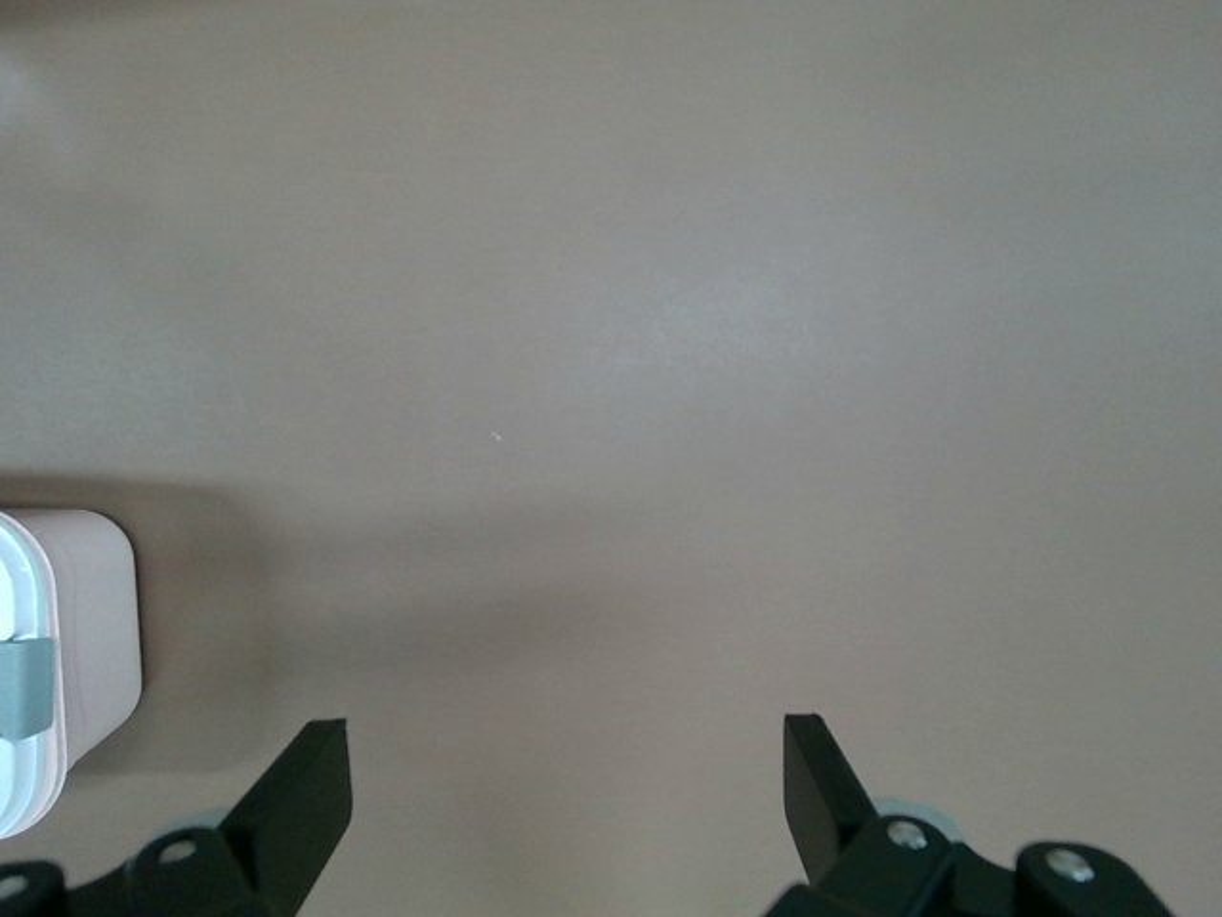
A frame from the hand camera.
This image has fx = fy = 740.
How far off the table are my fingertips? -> 47.6 centimetres
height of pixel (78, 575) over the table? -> 10.1 centimetres
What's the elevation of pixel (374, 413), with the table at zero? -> 0.0 centimetres
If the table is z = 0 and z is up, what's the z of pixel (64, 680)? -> 13.0 centimetres
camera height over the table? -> 63.4 centimetres
